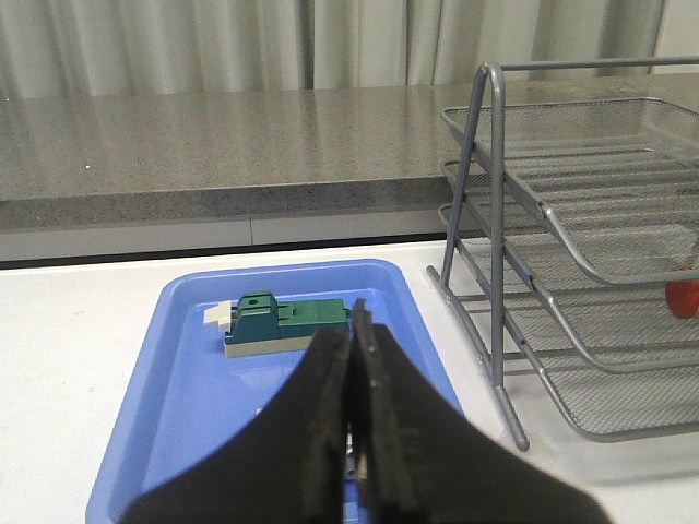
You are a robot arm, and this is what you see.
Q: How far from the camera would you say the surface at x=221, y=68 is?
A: 109 cm
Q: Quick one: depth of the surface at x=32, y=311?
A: 60 cm
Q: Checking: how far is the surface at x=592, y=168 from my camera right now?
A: 53 cm
